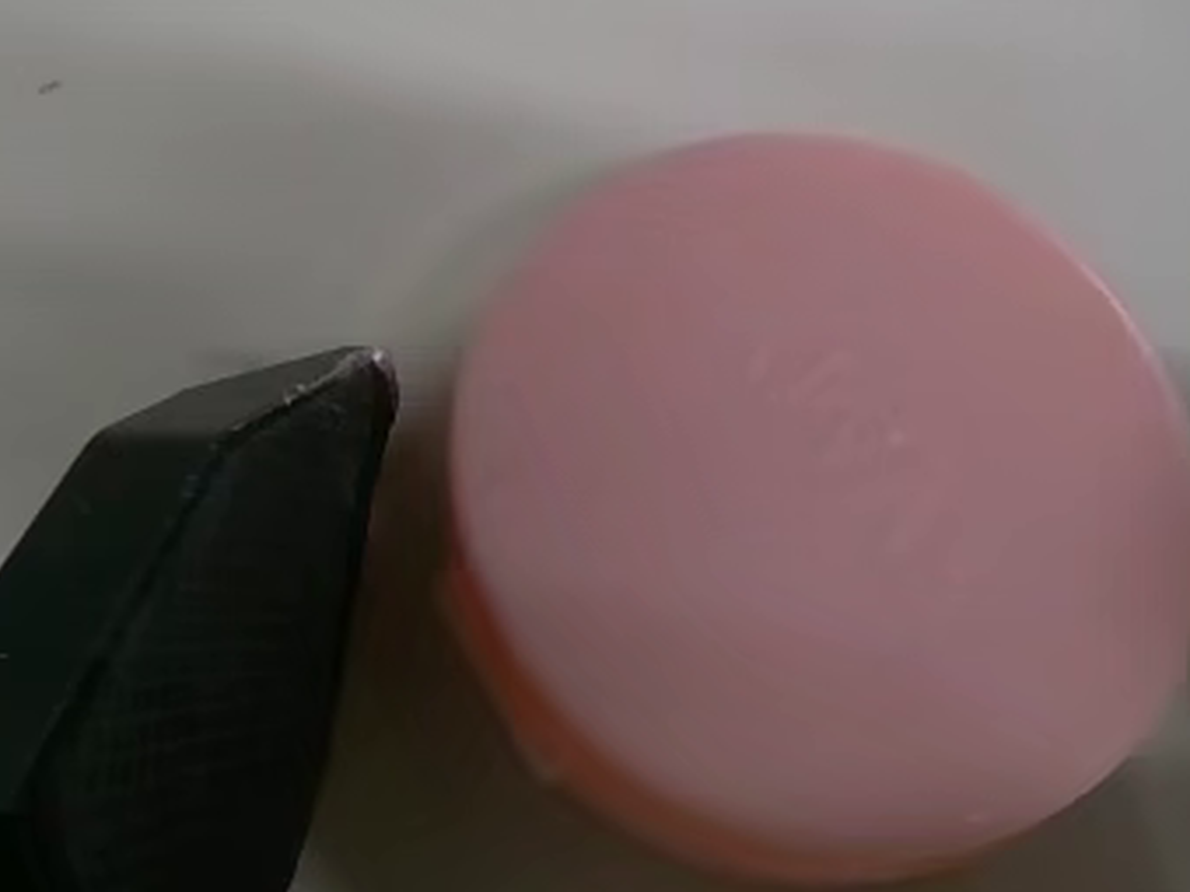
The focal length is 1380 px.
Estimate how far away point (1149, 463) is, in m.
0.096
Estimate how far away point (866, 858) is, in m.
0.081
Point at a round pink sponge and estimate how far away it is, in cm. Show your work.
Location: (827, 498)
Edges: (813, 884), (845, 143)
Span in the image = √((845 - 813)² + (884 - 143)²) = 742 px
Actual span ≈ 5.1 cm
Depth = focal length × actual span / span in the image = 1380 × 5.1 / 742 = 9.5 cm
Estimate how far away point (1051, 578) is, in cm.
9.0
